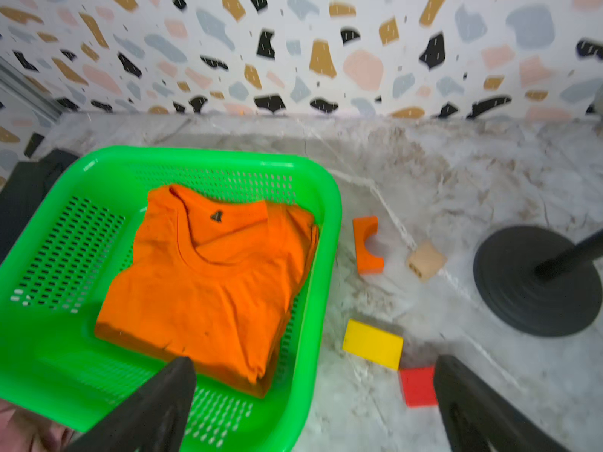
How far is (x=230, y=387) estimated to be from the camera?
0.263 m

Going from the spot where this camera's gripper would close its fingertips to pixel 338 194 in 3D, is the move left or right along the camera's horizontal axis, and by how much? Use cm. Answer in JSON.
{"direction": "right", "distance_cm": 3.1}

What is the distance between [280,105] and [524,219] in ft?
1.308

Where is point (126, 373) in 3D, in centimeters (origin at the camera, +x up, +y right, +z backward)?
(-14.3, -18.1, -27.5)

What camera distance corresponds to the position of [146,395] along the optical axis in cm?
7.5

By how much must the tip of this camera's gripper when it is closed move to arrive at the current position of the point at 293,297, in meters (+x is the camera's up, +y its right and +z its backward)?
(-0.022, -0.015, -0.184)

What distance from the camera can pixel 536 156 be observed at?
1.025 ft

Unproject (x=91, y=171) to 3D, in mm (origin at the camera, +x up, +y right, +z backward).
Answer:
(66, -275, -349)

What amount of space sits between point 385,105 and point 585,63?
237mm

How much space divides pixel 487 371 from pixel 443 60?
350 millimetres

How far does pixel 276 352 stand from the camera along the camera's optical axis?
0.895 feet

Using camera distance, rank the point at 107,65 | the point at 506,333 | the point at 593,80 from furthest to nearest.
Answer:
the point at 107,65, the point at 593,80, the point at 506,333

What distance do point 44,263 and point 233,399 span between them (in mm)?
275

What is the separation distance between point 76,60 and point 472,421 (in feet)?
2.296

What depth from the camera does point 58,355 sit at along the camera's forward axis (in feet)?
0.961

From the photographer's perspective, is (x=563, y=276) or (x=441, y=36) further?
(x=441, y=36)

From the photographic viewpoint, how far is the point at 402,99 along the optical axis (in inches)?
15.15

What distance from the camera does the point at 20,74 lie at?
21.52 inches

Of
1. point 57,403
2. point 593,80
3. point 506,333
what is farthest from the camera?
point 593,80

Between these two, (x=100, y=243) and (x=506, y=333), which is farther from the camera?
(x=100, y=243)

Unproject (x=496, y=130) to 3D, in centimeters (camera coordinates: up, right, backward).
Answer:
(12.7, 27.7, -34.1)

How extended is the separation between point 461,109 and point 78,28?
61.5 centimetres

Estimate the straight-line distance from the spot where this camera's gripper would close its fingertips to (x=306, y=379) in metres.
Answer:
0.110

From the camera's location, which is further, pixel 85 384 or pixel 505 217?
pixel 505 217

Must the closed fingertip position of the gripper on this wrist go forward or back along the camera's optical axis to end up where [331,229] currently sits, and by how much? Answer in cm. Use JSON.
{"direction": "forward", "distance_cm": 13.9}

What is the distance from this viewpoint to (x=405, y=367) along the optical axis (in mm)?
260

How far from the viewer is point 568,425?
0.698 feet
